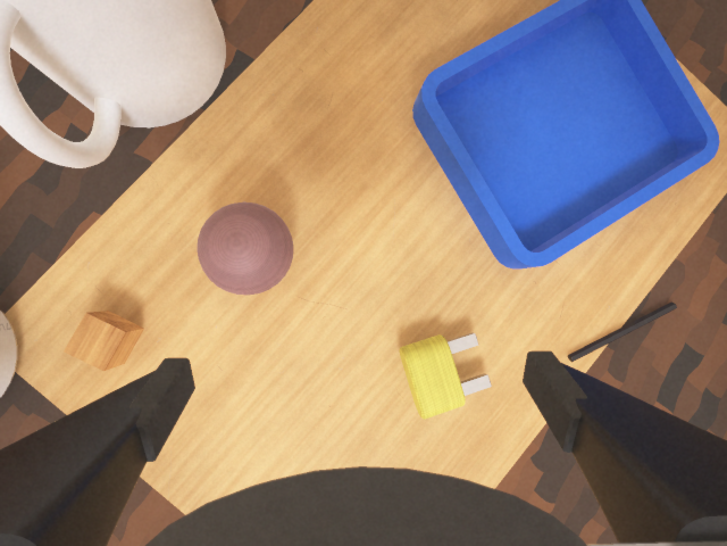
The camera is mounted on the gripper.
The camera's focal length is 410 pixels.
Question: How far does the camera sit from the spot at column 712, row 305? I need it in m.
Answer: 0.234 m

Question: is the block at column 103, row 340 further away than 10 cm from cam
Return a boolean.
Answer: true

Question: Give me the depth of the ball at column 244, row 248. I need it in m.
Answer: 0.169 m

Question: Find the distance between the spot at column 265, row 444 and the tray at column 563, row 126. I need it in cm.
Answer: 23.3 cm

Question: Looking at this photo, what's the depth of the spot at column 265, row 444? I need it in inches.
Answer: 8.1 in

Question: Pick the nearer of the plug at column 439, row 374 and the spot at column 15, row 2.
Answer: the spot at column 15, row 2

